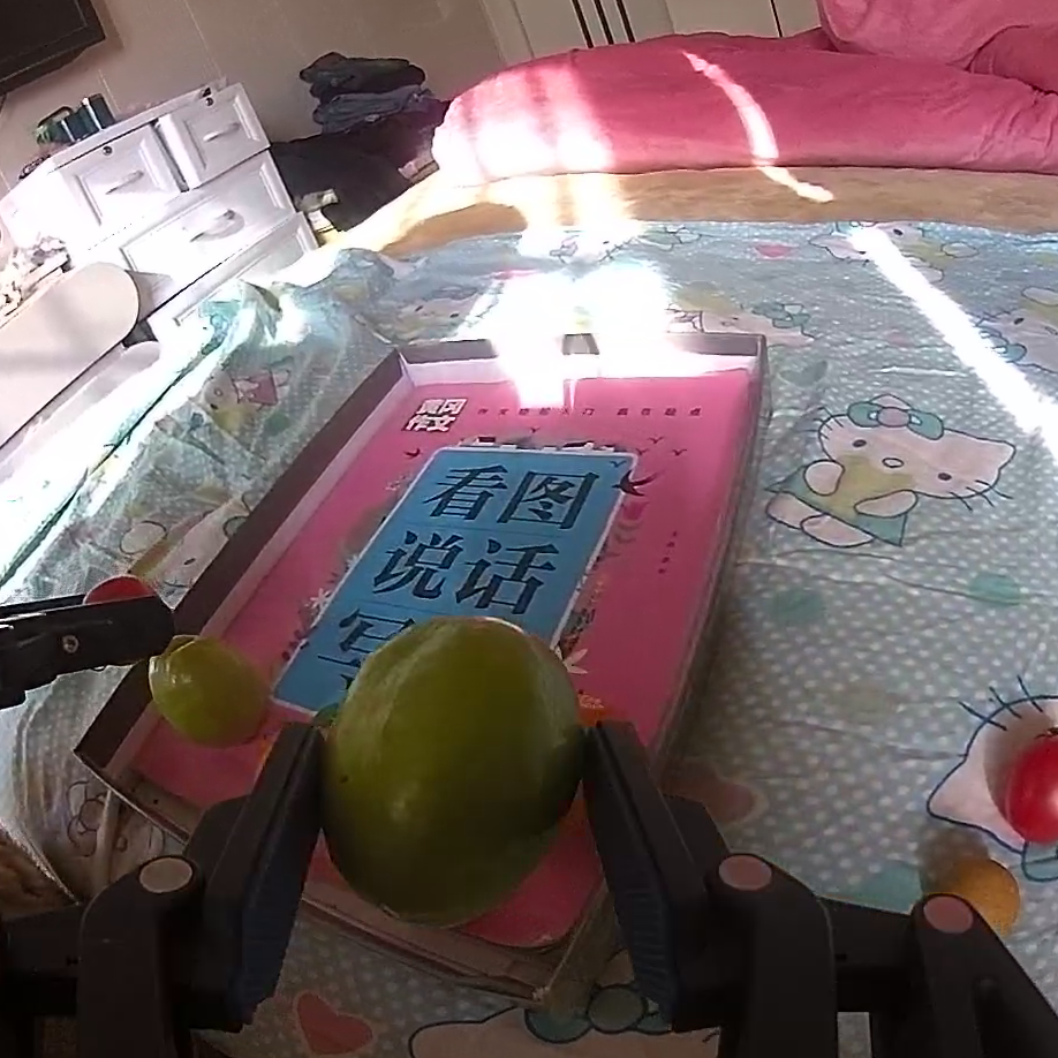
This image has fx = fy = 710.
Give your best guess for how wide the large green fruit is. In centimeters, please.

approx. 5.0 cm

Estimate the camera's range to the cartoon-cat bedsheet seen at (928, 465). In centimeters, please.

approx. 26.4 cm

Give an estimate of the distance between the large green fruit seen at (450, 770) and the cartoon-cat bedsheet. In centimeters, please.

approx. 27.7 cm

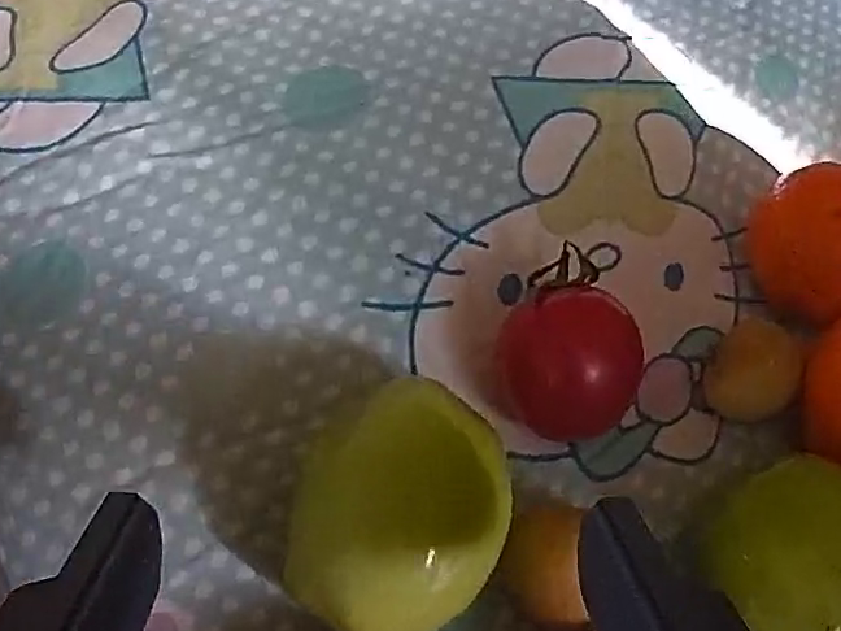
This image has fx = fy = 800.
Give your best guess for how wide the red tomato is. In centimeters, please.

approx. 3.1 cm

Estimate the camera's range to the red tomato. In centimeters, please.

approx. 15.4 cm

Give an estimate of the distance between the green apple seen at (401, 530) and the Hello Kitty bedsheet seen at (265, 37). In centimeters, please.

approx. 13.0 cm

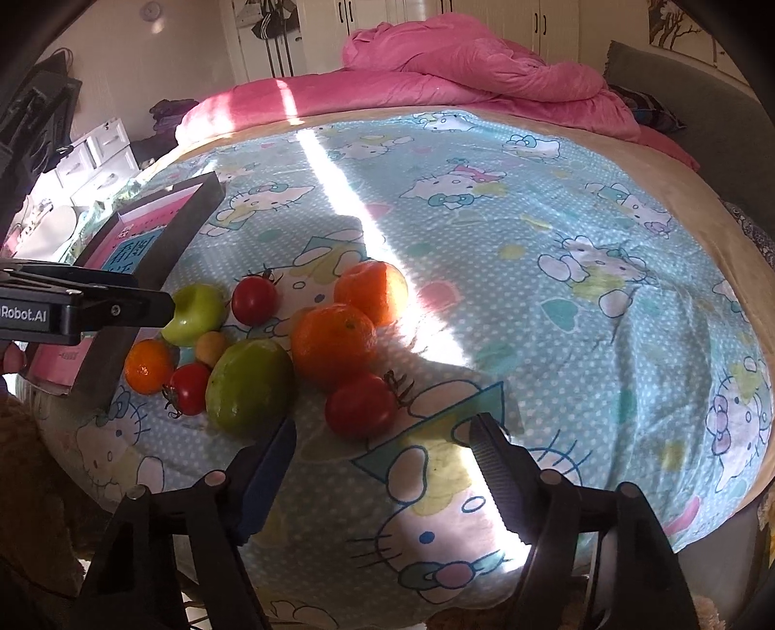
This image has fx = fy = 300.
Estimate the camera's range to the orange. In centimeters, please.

approx. 12.8 cm

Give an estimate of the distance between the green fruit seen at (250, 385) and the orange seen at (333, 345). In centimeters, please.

approx. 4.1 cm

